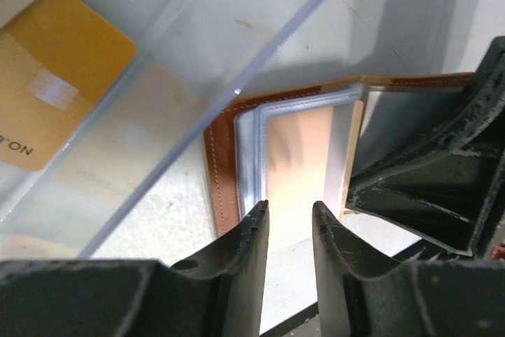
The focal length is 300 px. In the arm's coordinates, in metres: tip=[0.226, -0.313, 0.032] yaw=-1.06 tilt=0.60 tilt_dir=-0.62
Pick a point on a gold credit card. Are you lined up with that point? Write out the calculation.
Gold credit card: at (62, 54)
Spot straight below the gripper: (277, 193)
Gap right in the image ≈ -0.066 m
Gap up in the image ≈ 0.079 m
Image right, in the arm's axes = (cos(yaw), sin(yaw)) = (cos(-1.06), sin(-1.06)) = (0.489, -0.872)
Image up, in the arm's axes = (-sin(yaw), cos(yaw)) = (0.872, 0.489)
Move = gap right * image right + gap up * image up = -0.066 * (0.489, -0.872) + 0.079 * (0.872, 0.489) = (0.037, 0.096) m
New position = tip + move = (0.226, -0.313) + (0.037, 0.096) = (0.263, -0.217) m
Length of the move = sqrt(0.037^2 + 0.096^2) = 0.103 m
Lined up (within 0.02 m)? 0.103 >= 0.02, so no
